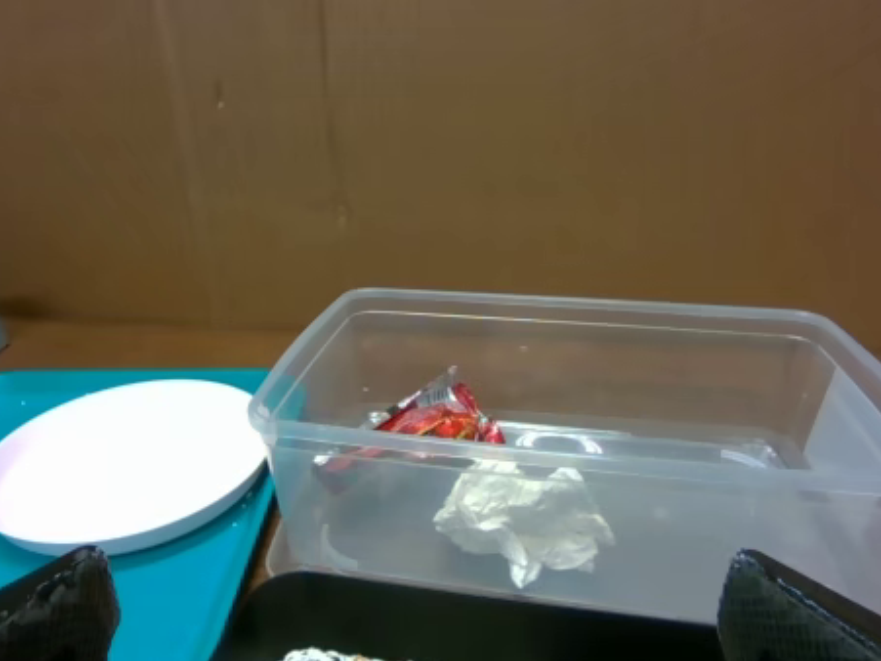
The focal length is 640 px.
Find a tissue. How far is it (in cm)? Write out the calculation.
Pixel: (522, 517)
Edge pixels: (467, 473), (592, 560)
Size in pixels = sqrt((592 - 467)^2 + (560 - 473)^2) = 152 px
Actual size: about 7.4 cm
Depth = focal length * actual size / size in pixels = 640 * 7.4 / 152 = 31.2 cm
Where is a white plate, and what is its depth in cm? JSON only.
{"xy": [135, 460], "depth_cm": 43.3}
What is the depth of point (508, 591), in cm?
31.6
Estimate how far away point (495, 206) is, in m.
0.57
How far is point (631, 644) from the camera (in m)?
0.26
